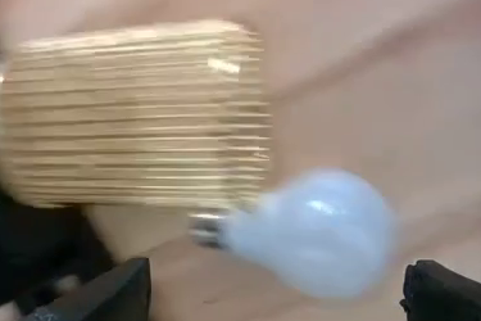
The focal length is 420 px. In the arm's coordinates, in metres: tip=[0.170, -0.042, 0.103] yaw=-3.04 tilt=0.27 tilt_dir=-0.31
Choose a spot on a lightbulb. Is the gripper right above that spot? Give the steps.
Lightbulb: at (316, 233)
Spot straight below the gripper: (313, 195)
Gap right in the picture ≈ 0.002 m
Gap up in the picture ≈ -0.017 m
Picture right, in the arm's axes = (cos(yaw), sin(yaw)) = (cos(-3.04), sin(-3.04)) = (-0.995, -0.101)
Picture up, in the arm's axes = (-sin(yaw), cos(yaw)) = (0.101, -0.995)
Move = gap right * picture right + gap up * picture up = 0.002 * (-0.995, -0.101) + (-0.017) * (0.101, -0.995) = (-0.004, 0.017) m
Goal = tip + move = (0.170, -0.042) + (-0.004, 0.017) = (0.166, -0.025) m
Length of the move = sqrt((-0.004)^2 + 0.017^2) = 0.017 m
Lined up (within 0.02 m)? 0.017 < 0.02, so yes
